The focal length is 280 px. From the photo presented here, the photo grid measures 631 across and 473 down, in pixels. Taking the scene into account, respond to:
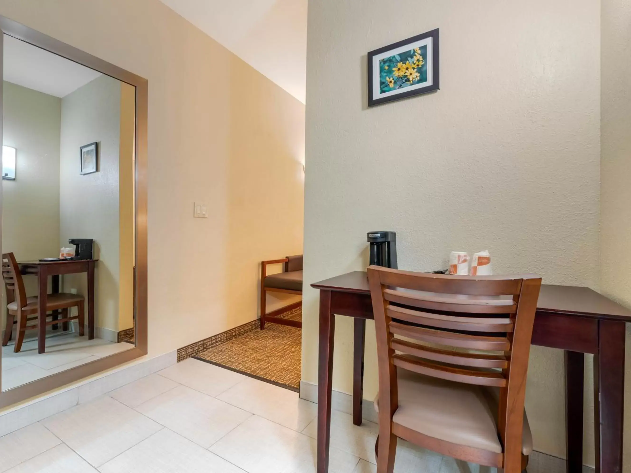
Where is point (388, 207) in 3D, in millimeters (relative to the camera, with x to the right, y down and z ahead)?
(402, -158, 1512)

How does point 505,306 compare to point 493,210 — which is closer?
point 505,306

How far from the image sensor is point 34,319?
1.58 m

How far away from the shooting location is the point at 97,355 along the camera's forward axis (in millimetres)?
1785

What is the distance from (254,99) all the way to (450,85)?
216cm

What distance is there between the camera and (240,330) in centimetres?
280

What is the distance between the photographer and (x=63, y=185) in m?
1.69

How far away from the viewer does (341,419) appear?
1.56 m

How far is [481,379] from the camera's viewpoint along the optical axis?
2.49 feet

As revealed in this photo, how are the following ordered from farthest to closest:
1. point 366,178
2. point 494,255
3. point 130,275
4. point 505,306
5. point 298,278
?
point 298,278 > point 130,275 > point 366,178 > point 494,255 > point 505,306

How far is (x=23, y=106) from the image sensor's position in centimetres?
150

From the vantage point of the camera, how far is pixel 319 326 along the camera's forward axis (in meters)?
1.18

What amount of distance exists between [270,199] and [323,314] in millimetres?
2322

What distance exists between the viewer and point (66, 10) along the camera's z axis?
1595 mm

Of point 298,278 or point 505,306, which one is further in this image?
point 298,278

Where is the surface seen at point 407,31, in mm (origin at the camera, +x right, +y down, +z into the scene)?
(489, -1086, 1463)

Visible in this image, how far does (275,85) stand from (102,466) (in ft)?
11.3

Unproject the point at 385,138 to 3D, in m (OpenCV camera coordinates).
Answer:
(0.39, -0.54, 1.53)

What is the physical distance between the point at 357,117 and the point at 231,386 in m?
1.89

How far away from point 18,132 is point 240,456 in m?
1.96

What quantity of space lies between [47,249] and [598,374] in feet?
8.17

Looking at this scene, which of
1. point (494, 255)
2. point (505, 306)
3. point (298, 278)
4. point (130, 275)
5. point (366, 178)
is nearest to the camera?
point (505, 306)

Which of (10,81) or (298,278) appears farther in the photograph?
(298,278)
